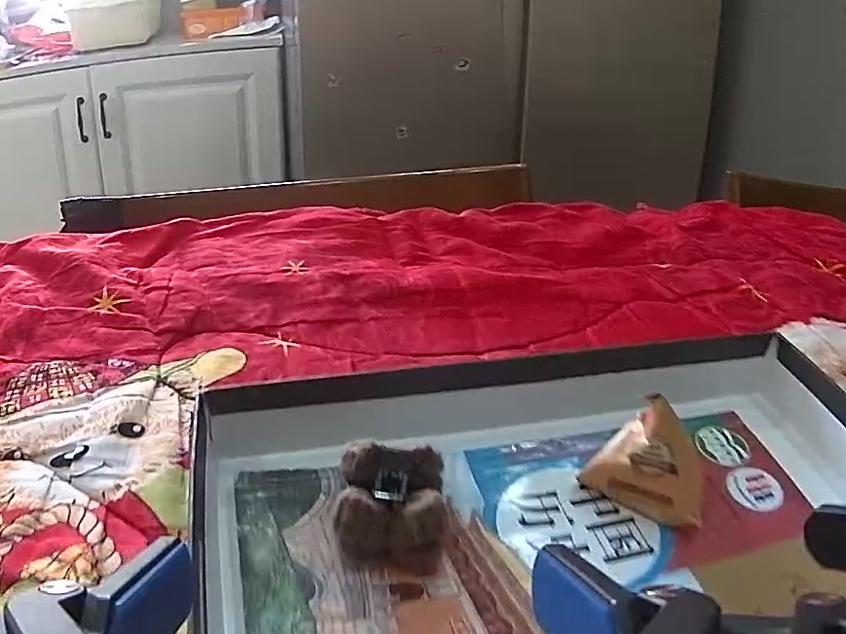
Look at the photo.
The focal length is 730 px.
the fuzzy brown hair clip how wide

Around 0.04 m

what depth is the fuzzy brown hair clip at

Around 0.27 m

